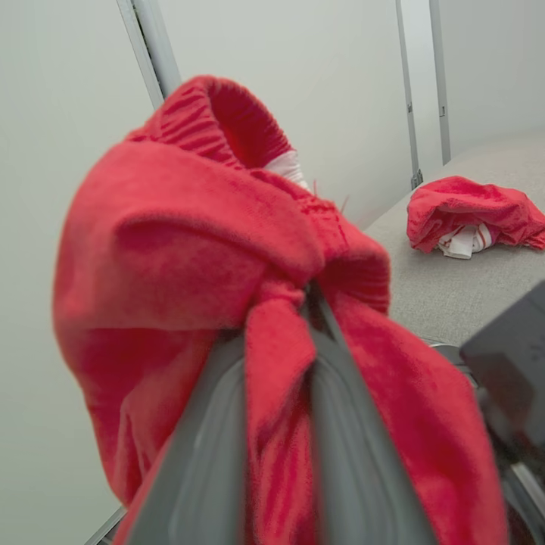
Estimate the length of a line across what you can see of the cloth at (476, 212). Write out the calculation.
True size ≈ 18.0 cm
Opposite edges: (408, 215), (540, 211)
Apparent size = √((540 − 408)² + (215 − 211)²) = 132 px
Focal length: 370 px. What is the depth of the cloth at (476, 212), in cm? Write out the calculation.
Distance from the camera = focal length × true size / apparent size = 370 × 18.0 / 132 = 50.5 cm
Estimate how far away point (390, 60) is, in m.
1.301
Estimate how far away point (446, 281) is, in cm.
49.2
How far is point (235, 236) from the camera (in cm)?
7.4
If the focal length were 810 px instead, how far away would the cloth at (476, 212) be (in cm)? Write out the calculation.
Distance from the camera = focal length × true size / apparent size = 810 × 18.0 / 132 = 110.5 cm
